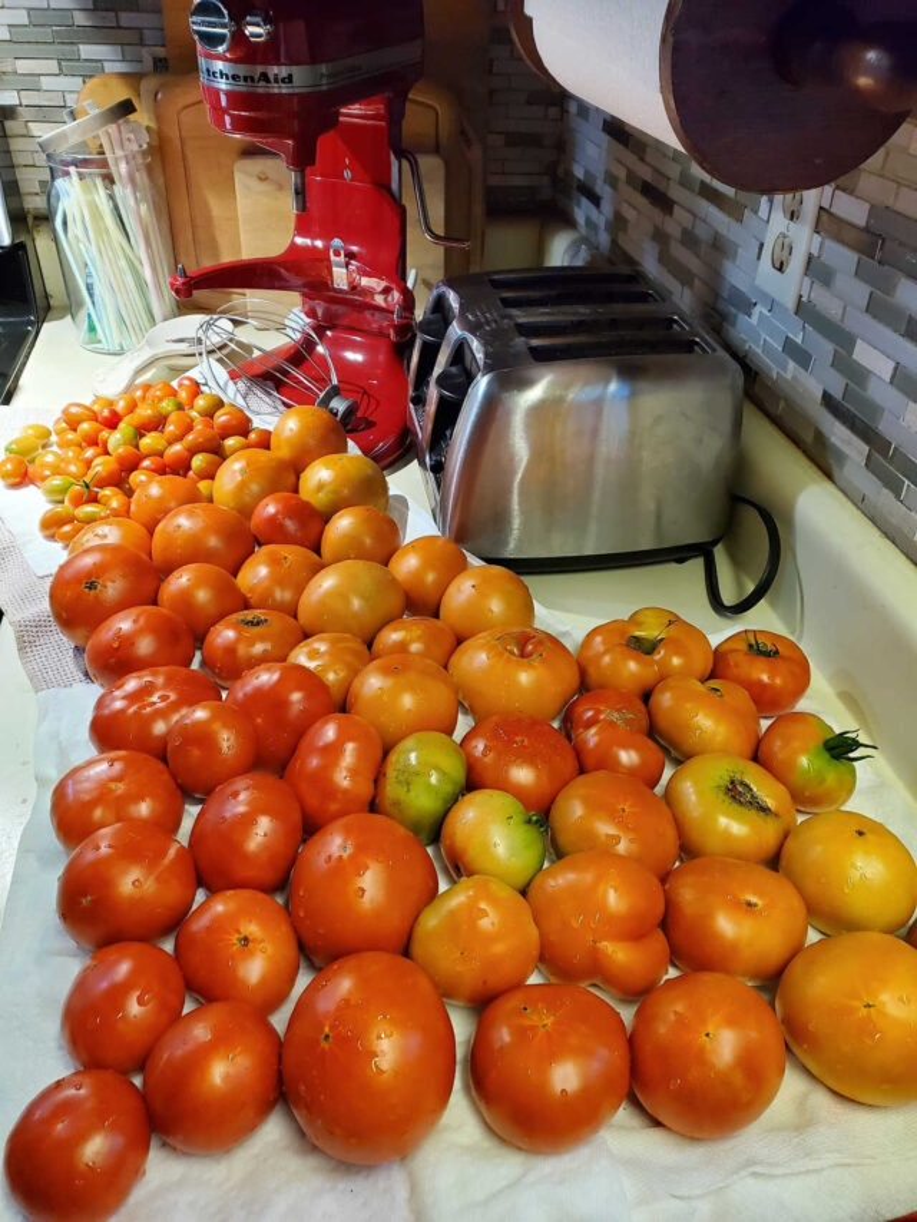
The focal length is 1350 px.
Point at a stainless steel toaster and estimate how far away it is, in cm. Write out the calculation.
Pixel: (572, 419)
Edge pixels: (414, 347), (727, 487)
Apparent size = √((727 - 414)² + (487 - 347)²) = 343 px
Actual size ≈ 24.6 cm
Depth = focal length × actual size / apparent size = 1350 × 24.6 / 343 = 96.8 cm
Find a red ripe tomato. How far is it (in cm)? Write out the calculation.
Pixel: (368, 1057)
Edge pixels: (360, 1163), (377, 951)
Apparent size = √((377 - 360)² + (1163 - 951)²) = 213 px
Actual size ≈ 10.2 cm
Depth = focal length × actual size / apparent size = 1350 × 10.2 / 213 = 64.6 cm
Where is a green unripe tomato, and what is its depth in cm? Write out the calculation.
Pixel: (420, 782)
Edge pixels: (406, 827), (437, 732)
Apparent size = √((437 - 406)² + (827 - 732)²) = 100 px
Actual size ≈ 5.7 cm
Depth = focal length × actual size / apparent size = 1350 × 5.7 / 100 = 77.0 cm
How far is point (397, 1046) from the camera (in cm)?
64.1
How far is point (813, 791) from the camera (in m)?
0.806
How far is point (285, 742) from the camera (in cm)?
81.3
